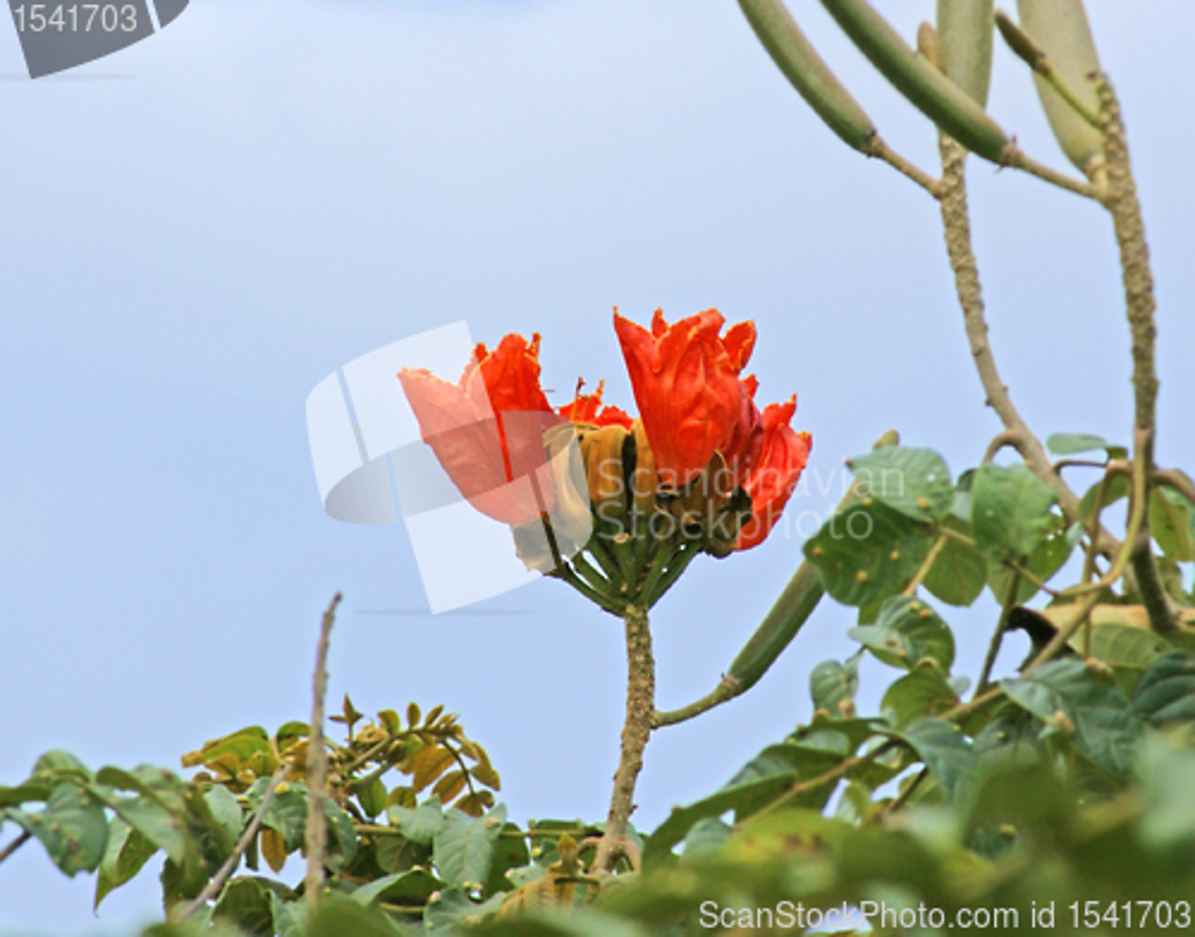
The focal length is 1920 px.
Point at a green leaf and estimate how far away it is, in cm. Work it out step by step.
Position in the image: (751, 792)
Edge pixels: (644, 849), (868, 732)
Apparent span = √((868 - 644)² + (849 - 732)²) = 253 px
True span ≈ 9.6 cm
Depth = focal length × true span / apparent span = 1920 × 9.6 / 253 = 72.9 cm
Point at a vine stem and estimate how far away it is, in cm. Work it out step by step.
Position in the image: (1138, 333)
Edge pixels: (1100, 75), (1162, 629)
Apparent span = √((1162 - 1100)² + (629 - 75)²) = 557 px
True span ≈ 22.0 cm
Depth = focal length × true span / apparent span = 1920 × 22.0 / 557 = 75.8 cm
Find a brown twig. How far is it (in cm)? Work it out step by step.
Position in the image: (316, 766)
Edge pixels: (311, 909), (333, 596)
Apparent span = √((333 - 311)² + (909 - 596)²) = 314 px
True span ≈ 11.5 cm
Depth = focal length × true span / apparent span = 1920 × 11.5 / 314 = 70.3 cm
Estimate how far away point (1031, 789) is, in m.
0.596
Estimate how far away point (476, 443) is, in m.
1.104
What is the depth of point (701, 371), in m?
1.062
